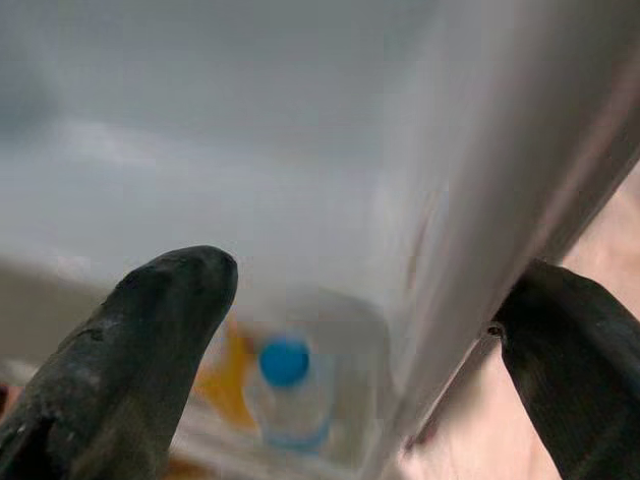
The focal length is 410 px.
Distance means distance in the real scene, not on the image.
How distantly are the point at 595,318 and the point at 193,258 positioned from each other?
75 mm

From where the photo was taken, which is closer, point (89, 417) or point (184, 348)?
point (89, 417)

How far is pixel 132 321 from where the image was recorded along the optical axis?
0.064m

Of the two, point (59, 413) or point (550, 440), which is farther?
point (550, 440)

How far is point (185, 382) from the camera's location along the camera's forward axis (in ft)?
0.247

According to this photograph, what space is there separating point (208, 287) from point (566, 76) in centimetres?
7.8

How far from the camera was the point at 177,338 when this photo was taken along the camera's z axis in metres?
0.071

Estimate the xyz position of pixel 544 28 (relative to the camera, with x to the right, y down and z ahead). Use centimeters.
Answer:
(4.0, -3.8, 7.2)

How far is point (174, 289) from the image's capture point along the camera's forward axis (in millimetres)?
73

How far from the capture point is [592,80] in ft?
0.222

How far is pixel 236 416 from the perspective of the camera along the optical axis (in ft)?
1.091

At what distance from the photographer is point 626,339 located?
6.5 centimetres

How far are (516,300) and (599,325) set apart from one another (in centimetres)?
1.6

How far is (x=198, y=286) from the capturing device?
82mm

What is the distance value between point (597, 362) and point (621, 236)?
1053mm

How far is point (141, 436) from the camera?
6.1 centimetres

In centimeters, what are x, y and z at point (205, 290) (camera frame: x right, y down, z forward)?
(-2.4, 1.0, 8.5)

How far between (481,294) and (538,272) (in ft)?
0.039

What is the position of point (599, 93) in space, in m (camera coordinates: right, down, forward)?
(0.047, -0.025, 0.068)

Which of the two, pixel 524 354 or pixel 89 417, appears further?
pixel 524 354
